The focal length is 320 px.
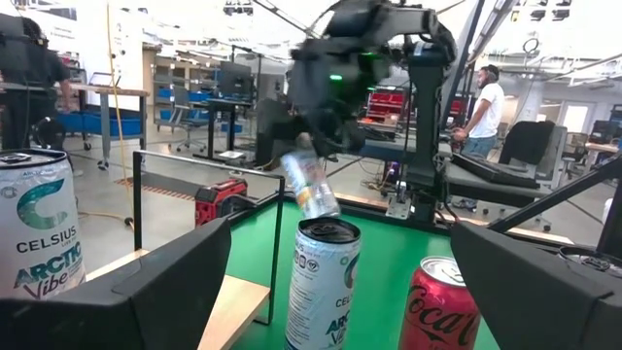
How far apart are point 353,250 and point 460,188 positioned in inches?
34.77

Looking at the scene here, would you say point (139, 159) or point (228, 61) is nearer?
point (139, 159)

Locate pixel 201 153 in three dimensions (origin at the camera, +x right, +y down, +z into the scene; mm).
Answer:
(-1732, -394, 4868)

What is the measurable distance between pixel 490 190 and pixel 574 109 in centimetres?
453.2

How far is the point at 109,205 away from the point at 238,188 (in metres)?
1.30

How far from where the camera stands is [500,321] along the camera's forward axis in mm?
84

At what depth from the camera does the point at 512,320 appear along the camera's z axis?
0.263 feet

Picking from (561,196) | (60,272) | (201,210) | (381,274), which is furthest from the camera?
(201,210)

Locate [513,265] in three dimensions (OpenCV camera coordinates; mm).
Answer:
(51, 22, 79)

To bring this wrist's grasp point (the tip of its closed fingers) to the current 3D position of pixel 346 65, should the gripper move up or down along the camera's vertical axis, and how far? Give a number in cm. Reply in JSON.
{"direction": "up", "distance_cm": 15.0}

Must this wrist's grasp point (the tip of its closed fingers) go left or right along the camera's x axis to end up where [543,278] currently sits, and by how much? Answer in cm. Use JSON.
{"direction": "right", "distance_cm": 4.2}

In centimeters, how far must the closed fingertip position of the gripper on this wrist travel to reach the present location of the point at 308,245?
14.8

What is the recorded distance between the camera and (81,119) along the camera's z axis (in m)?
3.75

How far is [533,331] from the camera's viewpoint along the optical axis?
0.07m

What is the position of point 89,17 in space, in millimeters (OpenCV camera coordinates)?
(-2842, -2051, 3957)

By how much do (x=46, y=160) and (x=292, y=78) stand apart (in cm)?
24.6

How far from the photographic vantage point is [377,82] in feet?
1.34

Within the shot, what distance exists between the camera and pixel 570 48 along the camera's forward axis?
4.03 meters

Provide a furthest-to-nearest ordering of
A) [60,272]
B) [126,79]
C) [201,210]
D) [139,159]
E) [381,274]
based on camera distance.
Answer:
[126,79], [201,210], [381,274], [139,159], [60,272]

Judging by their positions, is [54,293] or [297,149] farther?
[297,149]

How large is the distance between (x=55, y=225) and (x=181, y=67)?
5.29m

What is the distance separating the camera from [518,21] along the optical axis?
404.5cm

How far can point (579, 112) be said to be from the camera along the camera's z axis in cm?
425.0

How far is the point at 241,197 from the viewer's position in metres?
0.71

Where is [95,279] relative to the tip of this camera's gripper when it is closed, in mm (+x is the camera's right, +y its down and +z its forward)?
(-55, 2, -45)

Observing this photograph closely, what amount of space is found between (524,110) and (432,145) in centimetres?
461.6
